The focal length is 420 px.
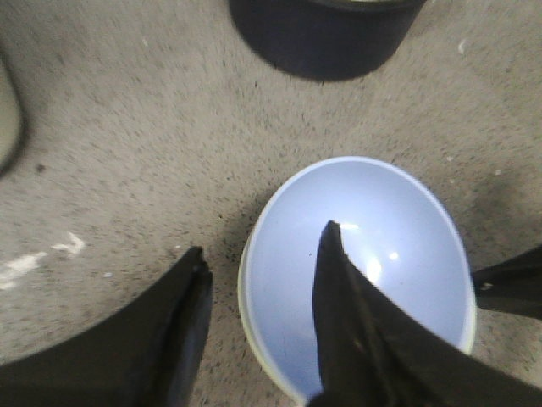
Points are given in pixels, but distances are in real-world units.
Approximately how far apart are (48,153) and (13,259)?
0.07 m

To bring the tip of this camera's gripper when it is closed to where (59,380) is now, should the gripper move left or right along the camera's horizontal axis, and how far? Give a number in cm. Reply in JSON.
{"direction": "left", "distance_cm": 2.6}

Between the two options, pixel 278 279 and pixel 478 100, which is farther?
pixel 478 100

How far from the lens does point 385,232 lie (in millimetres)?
277

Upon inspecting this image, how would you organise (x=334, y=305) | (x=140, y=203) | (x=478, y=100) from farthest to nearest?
1. (x=478, y=100)
2. (x=140, y=203)
3. (x=334, y=305)

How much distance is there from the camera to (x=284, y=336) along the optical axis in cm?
24.3

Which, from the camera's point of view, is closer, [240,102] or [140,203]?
[140,203]

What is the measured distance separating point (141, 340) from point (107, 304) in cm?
21.4

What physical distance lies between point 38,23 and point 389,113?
0.29 metres

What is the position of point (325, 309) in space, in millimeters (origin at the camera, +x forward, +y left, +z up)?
(107, -14, -32)

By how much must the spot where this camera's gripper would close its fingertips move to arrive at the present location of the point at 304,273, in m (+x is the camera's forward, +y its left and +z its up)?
(0.163, -0.023, -0.025)

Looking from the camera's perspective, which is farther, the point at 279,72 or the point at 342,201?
the point at 279,72

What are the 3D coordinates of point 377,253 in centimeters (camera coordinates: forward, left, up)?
(28.7, -7.3, -4.6)

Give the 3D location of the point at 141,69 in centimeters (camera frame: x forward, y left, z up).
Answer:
(33.0, 10.2, 9.2)

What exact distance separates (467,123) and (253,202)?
19.4 centimetres

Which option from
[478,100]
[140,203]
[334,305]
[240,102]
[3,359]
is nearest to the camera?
[334,305]

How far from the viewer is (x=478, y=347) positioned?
11.08 inches

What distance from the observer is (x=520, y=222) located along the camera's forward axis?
0.32 meters

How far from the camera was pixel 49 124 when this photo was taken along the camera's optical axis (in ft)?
0.99

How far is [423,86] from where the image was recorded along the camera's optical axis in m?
0.36

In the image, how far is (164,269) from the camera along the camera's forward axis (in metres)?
0.27

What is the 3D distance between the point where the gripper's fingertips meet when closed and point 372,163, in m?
0.15

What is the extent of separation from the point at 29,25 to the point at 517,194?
405 mm

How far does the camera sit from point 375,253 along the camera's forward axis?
0.943 feet

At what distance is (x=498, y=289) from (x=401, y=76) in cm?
19.8

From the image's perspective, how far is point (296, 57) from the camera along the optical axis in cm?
31.4

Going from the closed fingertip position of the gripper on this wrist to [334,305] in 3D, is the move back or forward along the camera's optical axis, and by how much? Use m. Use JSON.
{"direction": "back", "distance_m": 0.017}
